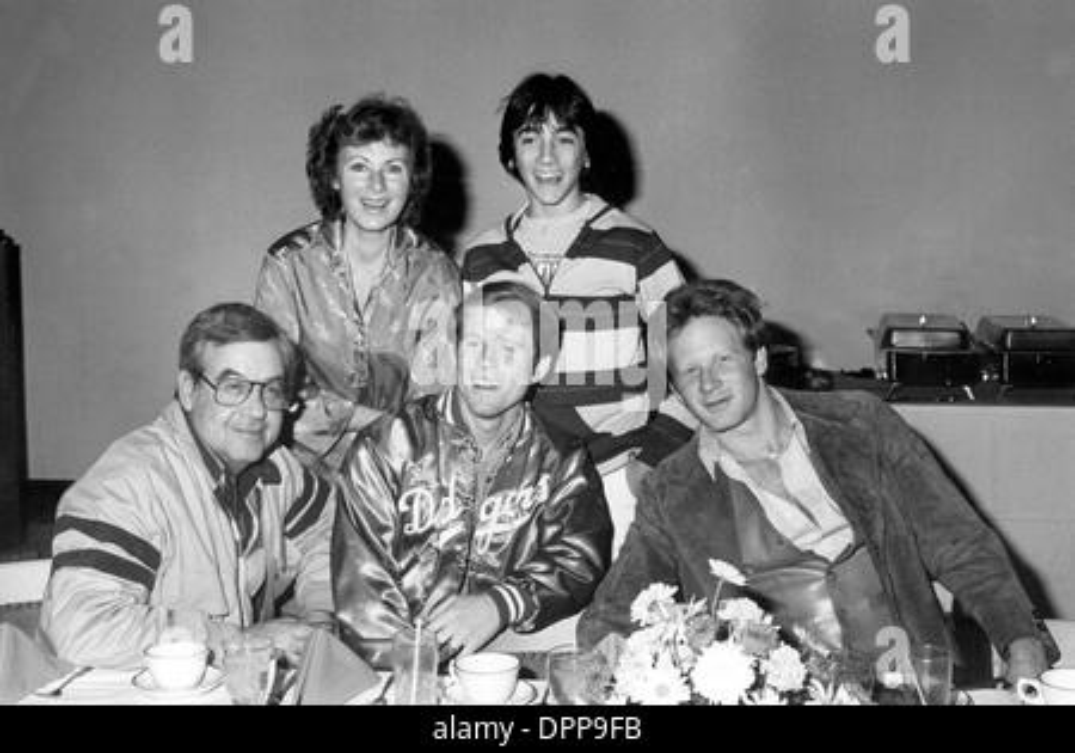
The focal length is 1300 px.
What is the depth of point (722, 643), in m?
1.58
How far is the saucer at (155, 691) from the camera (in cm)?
193.2
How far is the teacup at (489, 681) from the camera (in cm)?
184.9
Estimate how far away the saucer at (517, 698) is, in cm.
188.7
